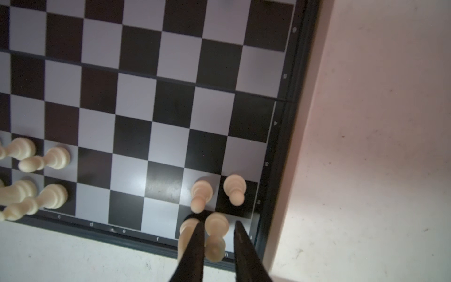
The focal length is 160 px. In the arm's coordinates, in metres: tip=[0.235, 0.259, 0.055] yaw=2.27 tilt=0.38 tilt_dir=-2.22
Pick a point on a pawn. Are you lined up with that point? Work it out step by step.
Pawn: at (234, 182)
Going straight down, the gripper lands at: (218, 211)
Gap right in the picture ≈ 0.011 m
Gap up in the picture ≈ 0.022 m
Picture right, in the arm's axes = (cos(yaw), sin(yaw)) = (cos(2.27), sin(2.27)) = (-0.644, 0.765)
Picture up, in the arm's axes = (-sin(yaw), cos(yaw)) = (-0.765, -0.644)
Move = gap right * picture right + gap up * picture up = 0.011 * (-0.644, 0.765) + 0.022 * (-0.765, -0.644) = (-0.024, -0.006) m
New position = tip + move = (0.235, 0.259) + (-0.024, -0.006) = (0.211, 0.253) m
Distance to move = sqrt((-0.024)^2 + (-0.006)^2) = 0.025 m
Lined up (within 0.02 m)? 0.025 >= 0.02, so no
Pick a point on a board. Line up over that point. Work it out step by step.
Board: at (152, 85)
Going straight down, the gripper lands at: (218, 211)
Gap right in the picture ≈ -0.046 m
Gap up in the picture ≈ 0.084 m
Picture right, in the arm's axes = (cos(yaw), sin(yaw)) = (cos(2.27), sin(2.27)) = (-0.644, 0.765)
Picture up, in the arm's axes = (-sin(yaw), cos(yaw)) = (-0.765, -0.644)
Move = gap right * picture right + gap up * picture up = -0.046 * (-0.644, 0.765) + 0.084 * (-0.765, -0.644) = (-0.035, -0.089) m
New position = tip + move = (0.235, 0.259) + (-0.035, -0.089) = (0.200, 0.170) m
Distance to move = sqrt((-0.035)^2 + (-0.089)^2) = 0.096 m
Lined up already (within 0.02 m)? 0.096 >= 0.02, so no
